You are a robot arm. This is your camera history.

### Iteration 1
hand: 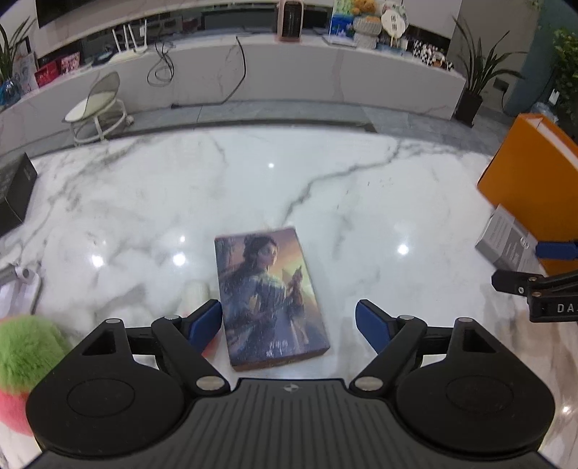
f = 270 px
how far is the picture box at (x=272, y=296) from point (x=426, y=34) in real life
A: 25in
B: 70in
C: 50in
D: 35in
B
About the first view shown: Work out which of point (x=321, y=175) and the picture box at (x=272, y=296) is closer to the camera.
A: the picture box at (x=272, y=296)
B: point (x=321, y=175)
A
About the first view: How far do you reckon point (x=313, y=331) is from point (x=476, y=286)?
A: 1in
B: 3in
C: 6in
C

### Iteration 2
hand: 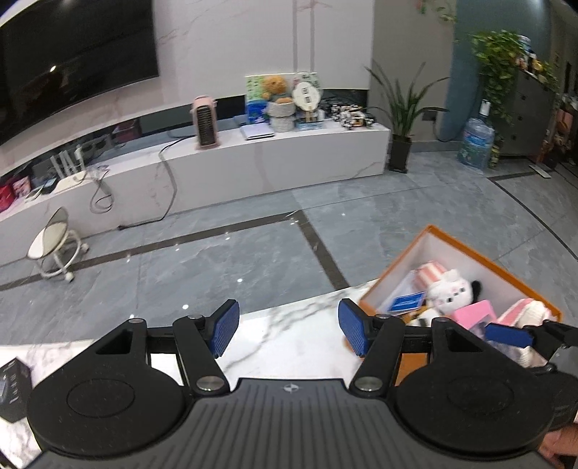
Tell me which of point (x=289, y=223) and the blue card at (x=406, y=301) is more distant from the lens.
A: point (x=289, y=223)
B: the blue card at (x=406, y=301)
A
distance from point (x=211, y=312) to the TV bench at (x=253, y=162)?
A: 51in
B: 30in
B
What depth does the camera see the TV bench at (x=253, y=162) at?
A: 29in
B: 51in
B
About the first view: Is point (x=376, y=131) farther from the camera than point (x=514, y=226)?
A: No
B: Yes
B
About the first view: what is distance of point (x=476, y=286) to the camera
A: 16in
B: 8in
B
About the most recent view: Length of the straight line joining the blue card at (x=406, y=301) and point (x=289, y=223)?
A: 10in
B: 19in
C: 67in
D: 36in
D
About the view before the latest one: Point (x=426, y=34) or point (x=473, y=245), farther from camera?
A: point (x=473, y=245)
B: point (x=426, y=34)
B
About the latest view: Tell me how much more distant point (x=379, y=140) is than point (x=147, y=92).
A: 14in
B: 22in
A
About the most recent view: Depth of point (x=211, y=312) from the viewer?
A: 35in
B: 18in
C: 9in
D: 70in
A
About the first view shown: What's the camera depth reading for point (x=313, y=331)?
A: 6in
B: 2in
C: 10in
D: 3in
A
